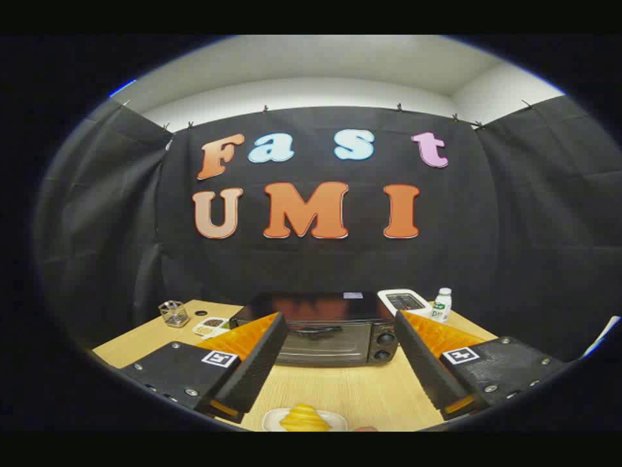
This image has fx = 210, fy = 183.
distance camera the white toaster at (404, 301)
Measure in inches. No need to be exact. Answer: 22 in
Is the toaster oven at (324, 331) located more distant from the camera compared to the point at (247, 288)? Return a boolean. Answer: false
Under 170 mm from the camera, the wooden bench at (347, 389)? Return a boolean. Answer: false
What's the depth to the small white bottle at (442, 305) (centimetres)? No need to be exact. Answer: 47 cm
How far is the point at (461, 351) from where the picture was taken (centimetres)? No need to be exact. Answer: 6 cm
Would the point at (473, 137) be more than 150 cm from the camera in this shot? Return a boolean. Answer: false
